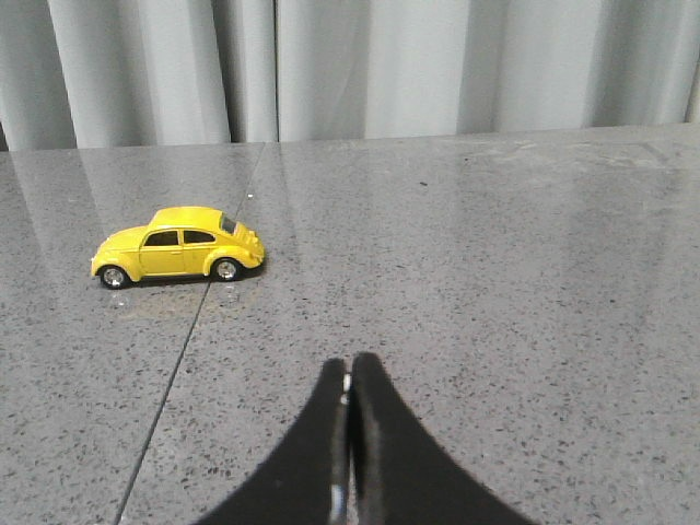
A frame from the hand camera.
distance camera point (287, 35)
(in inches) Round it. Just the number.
25
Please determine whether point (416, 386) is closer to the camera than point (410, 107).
Yes
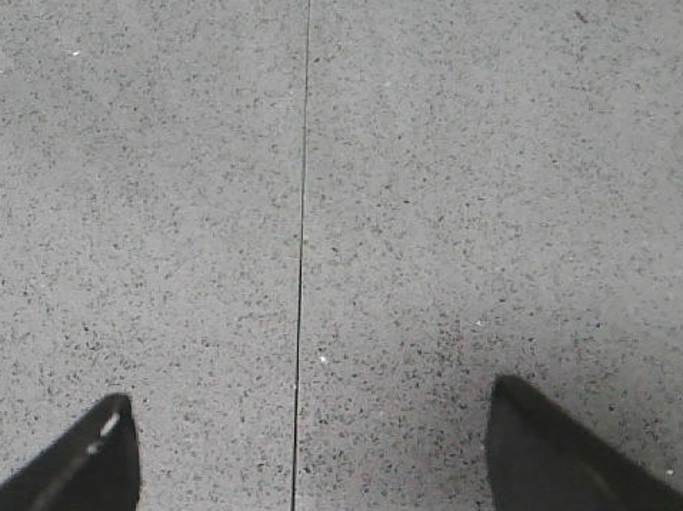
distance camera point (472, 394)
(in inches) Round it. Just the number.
14
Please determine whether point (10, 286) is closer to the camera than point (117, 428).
No
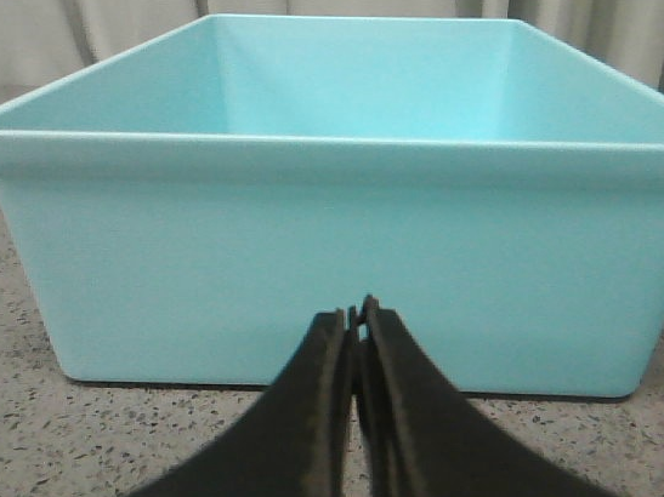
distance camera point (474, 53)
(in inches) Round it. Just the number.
18
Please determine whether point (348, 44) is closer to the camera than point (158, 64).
No
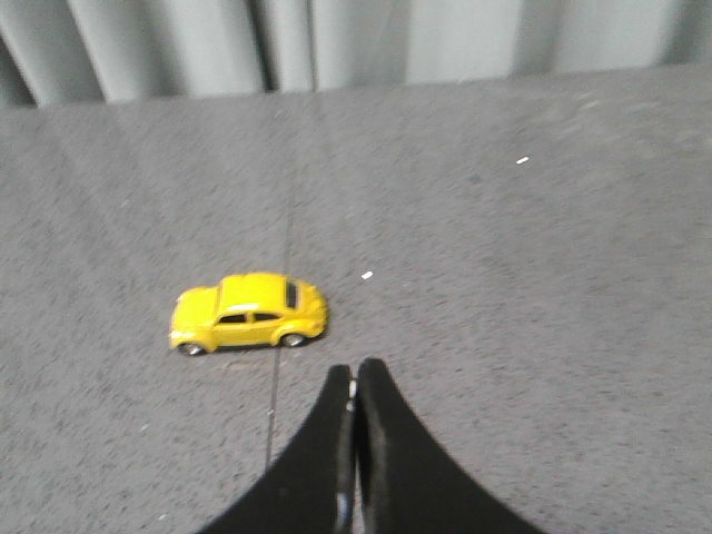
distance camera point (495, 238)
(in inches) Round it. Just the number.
17
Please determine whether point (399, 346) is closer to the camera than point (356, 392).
No
